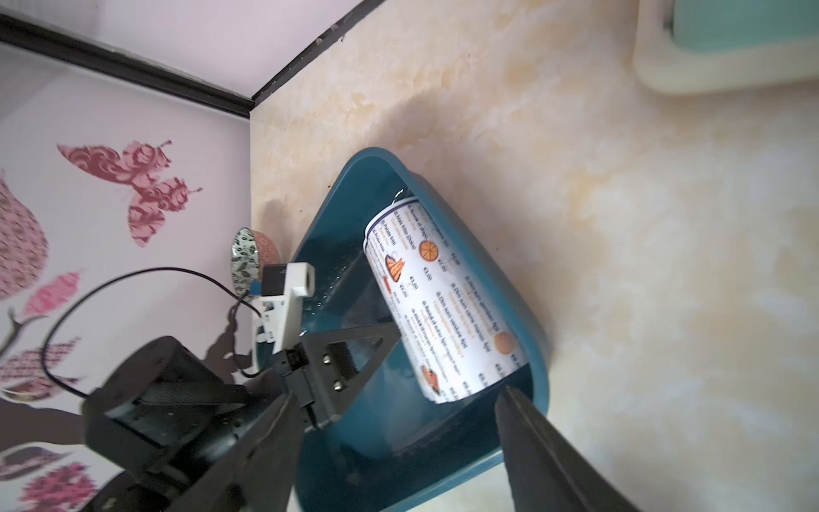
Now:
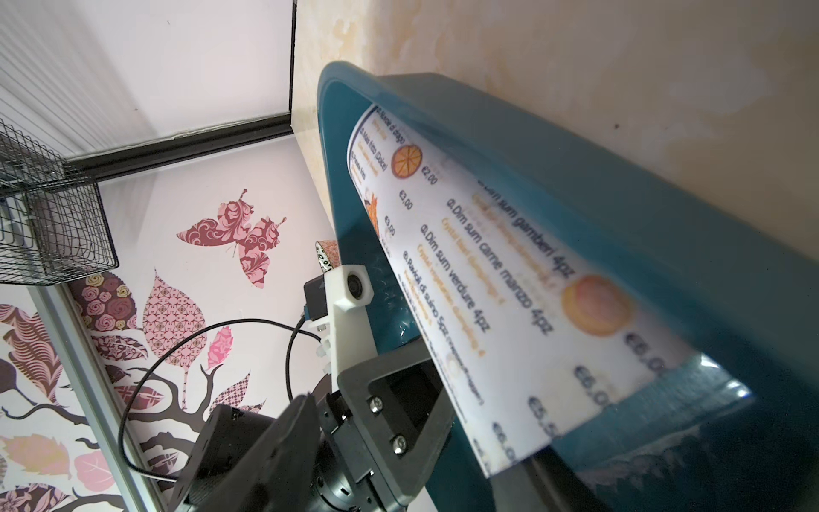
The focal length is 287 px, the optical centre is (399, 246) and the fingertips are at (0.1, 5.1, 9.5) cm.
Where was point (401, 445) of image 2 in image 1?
[339, 385]
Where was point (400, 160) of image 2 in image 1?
[425, 248]
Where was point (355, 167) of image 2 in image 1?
[384, 232]
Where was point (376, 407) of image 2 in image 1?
[326, 360]
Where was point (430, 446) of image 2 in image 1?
[359, 387]
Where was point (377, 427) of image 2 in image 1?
[326, 372]
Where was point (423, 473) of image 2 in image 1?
[351, 403]
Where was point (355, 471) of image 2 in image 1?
[301, 399]
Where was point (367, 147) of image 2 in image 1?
[400, 227]
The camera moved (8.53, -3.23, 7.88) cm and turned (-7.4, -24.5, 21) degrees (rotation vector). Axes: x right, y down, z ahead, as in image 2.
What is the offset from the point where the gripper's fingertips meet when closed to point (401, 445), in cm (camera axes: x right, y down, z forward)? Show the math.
In image 1: (339, 385)
Lens distortion: small
With the camera's turn undone = (339, 385) rotated by (7.4, 24.5, -21) degrees = (508, 336)
Shift in y = 336 − 445 = -109 px
Pixels from centre = 336 − 246 = 90 px
Depth = (focal length × move down − pixels from centre × move ahead) / shift = (287 × (-3.23) − 90 × 7.88) / (-109) = (-927.01 − 709.2) / (-109) = -1636.21 / (-109) = 15.0 cm
Right of the camera ≈ 0.1 cm
Down from the camera ≈ 9.7 cm
Offset = (right, down, depth) − fingertips = (0.1, 9.7, 15.0) − (0.1, 5.1, 9.5) = (0.0, 4.6, 5.5) cm
Would the fingertips close on that exact spot? no
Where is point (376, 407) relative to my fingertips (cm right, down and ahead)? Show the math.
In image 1: (326, 360)
Lens distortion: small
With the camera's turn undone = (326, 360) rotated by (7.4, 24.5, -21) degrees = (487, 316)
Shift in x = 487 − 376 = 111 px
Pixels from centre = 487 − 399 = 88 px
Depth = (focal length × move right − pixels from centre × move ahead) / shift = (287 × 8.53 − 88 × 7.88) / 111 = (2448.11 − 693.44) / 111 = 1754.67 / 111 = 15.8 cm
Right of the camera ≈ -1.3 cm
Down from the camera ≈ 8.2 cm
Offset = (right, down, depth) − fingertips = (-1.3, 8.2, 15.8) − (0.1, 5.1, 9.5) = (-1.4, 3.1, 6.3) cm
Would the fingertips close on that exact spot? no
